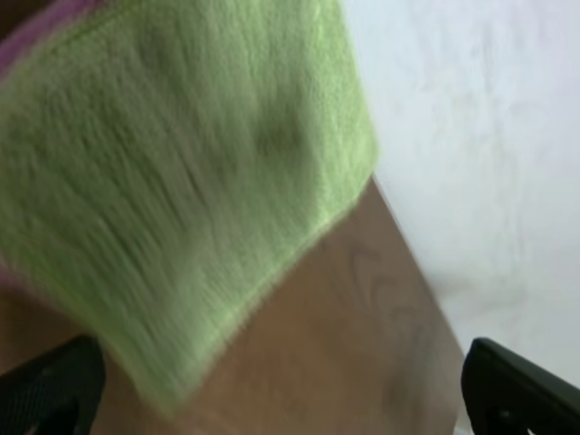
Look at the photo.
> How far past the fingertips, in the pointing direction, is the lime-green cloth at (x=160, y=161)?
About 5.0 centimetres
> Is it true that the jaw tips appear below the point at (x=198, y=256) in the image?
Yep
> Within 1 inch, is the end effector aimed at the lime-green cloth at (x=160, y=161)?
Nope
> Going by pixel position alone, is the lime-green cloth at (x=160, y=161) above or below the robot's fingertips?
Above
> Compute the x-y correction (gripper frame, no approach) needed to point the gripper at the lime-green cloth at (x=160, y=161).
3.7 centimetres left and 3.3 centimetres up
